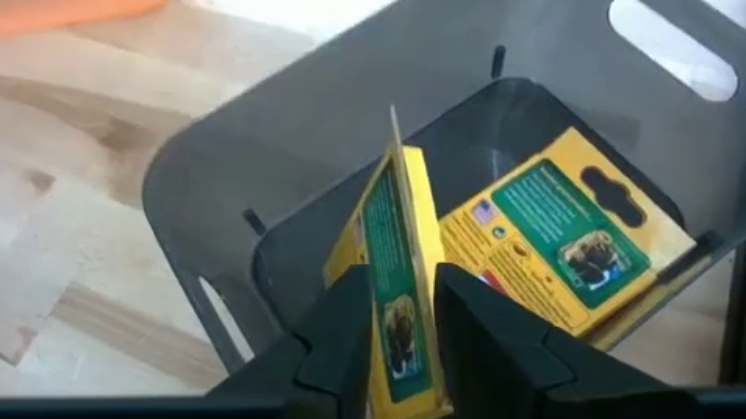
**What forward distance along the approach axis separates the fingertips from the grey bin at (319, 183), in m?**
about 0.136 metres

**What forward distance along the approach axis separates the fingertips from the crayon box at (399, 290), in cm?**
about 1.3 centimetres

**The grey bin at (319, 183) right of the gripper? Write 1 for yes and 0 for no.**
0

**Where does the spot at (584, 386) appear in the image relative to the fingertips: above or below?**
below

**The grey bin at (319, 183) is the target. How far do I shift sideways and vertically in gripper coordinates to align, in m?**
left: 0.031 metres, down: 0.022 metres

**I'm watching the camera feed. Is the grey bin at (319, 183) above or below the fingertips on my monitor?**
above

